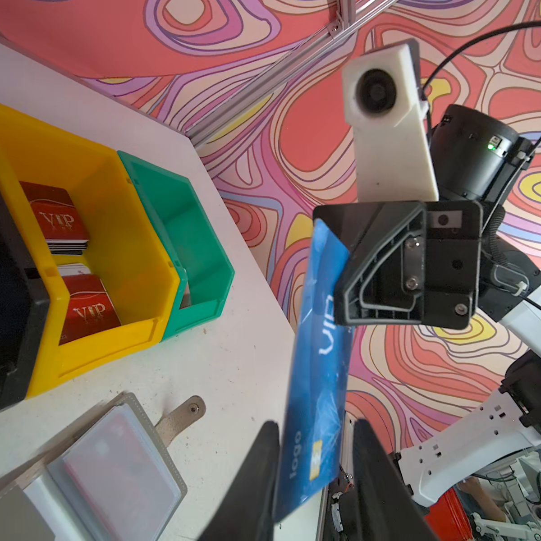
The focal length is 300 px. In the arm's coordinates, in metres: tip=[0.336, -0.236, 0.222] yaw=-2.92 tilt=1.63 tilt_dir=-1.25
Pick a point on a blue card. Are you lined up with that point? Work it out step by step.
Blue card: pixel (316, 356)
Going straight down, the gripper lands at: (306, 444)
Gap right in the image ≈ -0.014 m (measured parallel to the ground, though from here the point appears right of the landing spot)
Gap up in the image ≈ 0.016 m
Image right, in the arm's axes = (cos(yaw), sin(yaw)) = (cos(-2.92), sin(-2.92)) = (-0.976, -0.220)
Image up, in the arm's axes = (-sin(yaw), cos(yaw)) = (0.220, -0.976)
Move = gap right × image right + gap up × image up = -0.014 × (-0.976, -0.220) + 0.016 × (0.220, -0.976) = (0.017, -0.013) m
Target = tip + move = (0.336, -0.236) + (0.017, -0.013) = (0.353, -0.249) m
Length of the move = √(0.017² + (-0.013)²) = 0.021 m
Lined up (within 0.02 m)? 0.021 ≥ 0.02, so no
